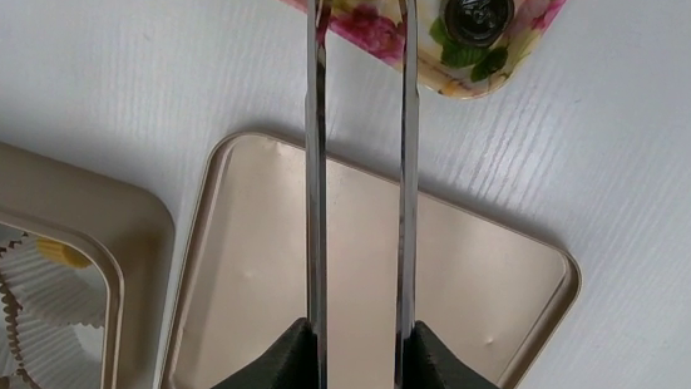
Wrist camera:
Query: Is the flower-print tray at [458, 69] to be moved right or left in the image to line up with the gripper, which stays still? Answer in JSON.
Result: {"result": "left"}
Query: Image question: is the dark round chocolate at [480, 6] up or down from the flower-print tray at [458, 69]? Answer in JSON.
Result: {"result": "up"}
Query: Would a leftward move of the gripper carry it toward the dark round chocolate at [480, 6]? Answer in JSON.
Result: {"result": false}
